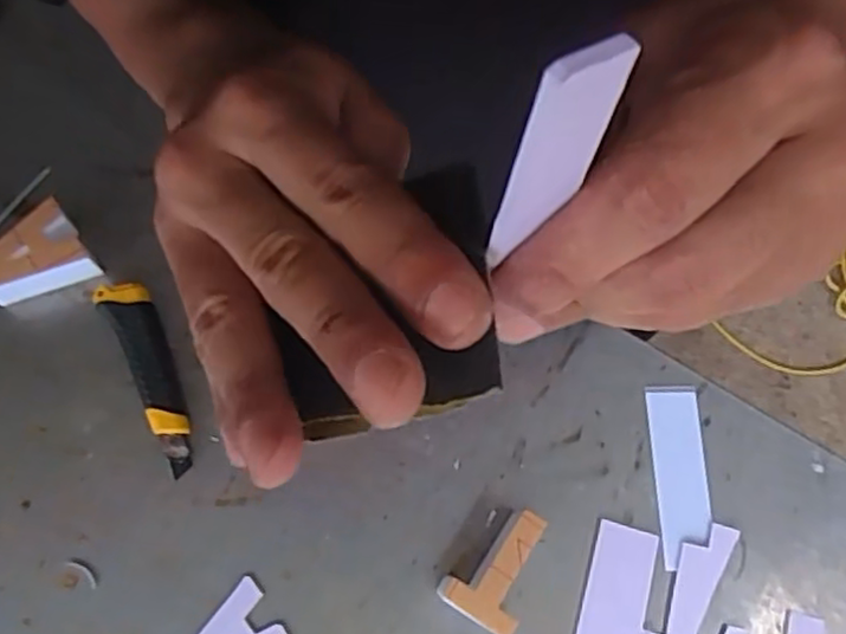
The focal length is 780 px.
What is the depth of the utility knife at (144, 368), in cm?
60.4
